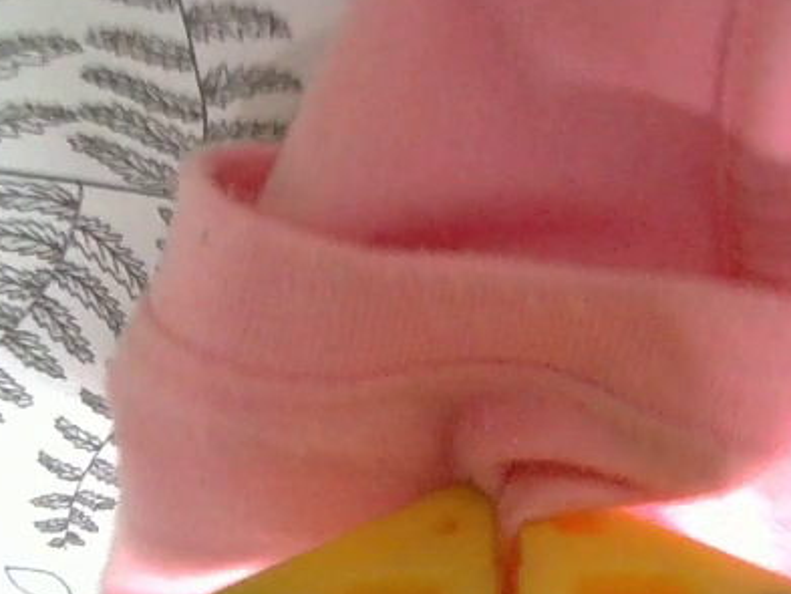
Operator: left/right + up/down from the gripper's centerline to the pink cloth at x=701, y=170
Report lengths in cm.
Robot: 2.2 cm to the right and 3.9 cm up to line up with the pink cloth at x=701, y=170.
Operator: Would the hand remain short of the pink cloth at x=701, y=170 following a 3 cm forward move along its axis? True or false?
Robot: False.
